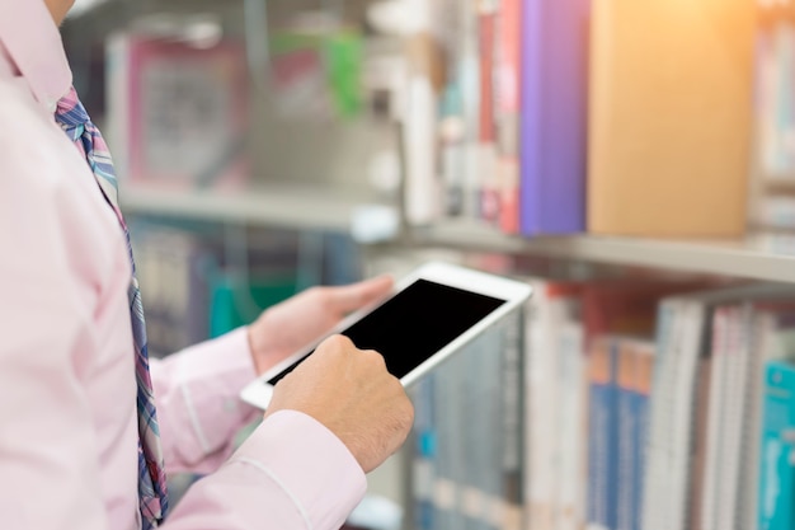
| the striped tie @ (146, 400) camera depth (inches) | 44.7 |
